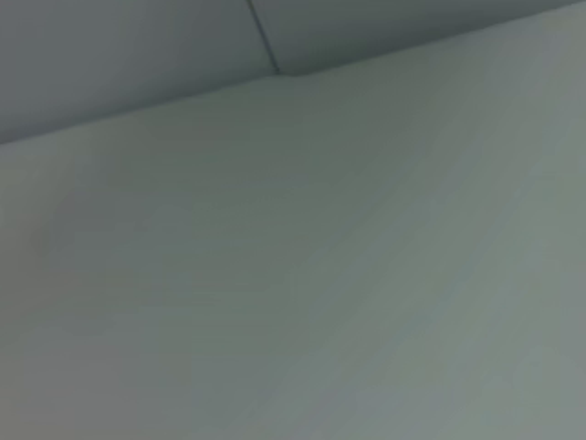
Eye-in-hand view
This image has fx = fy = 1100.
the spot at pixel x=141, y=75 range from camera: 104.3 cm
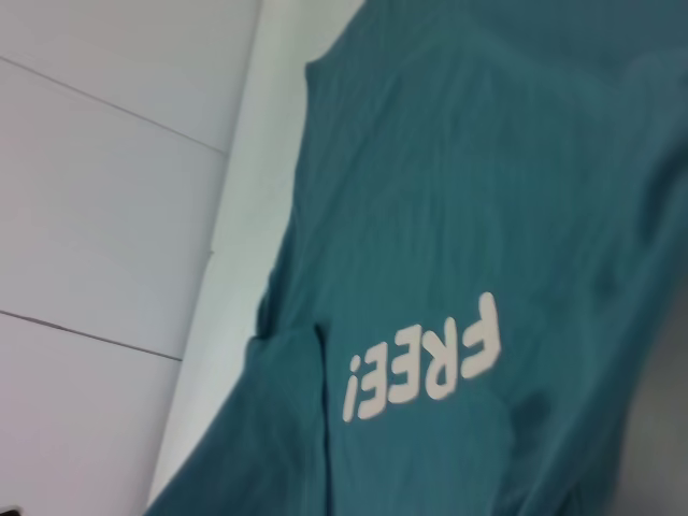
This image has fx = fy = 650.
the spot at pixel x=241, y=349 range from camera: 77.3 cm
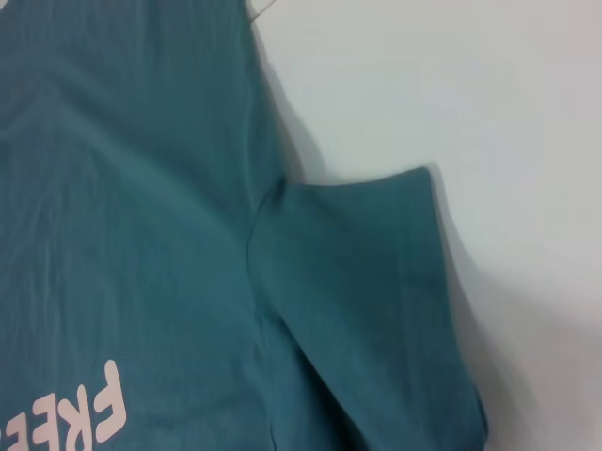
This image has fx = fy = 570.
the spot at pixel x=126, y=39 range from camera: 45.7 cm
